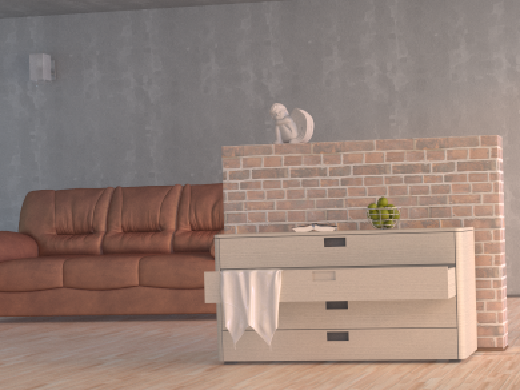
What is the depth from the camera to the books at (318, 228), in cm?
565.0
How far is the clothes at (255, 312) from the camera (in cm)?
532.0
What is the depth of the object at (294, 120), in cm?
605.2
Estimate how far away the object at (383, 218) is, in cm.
565.3
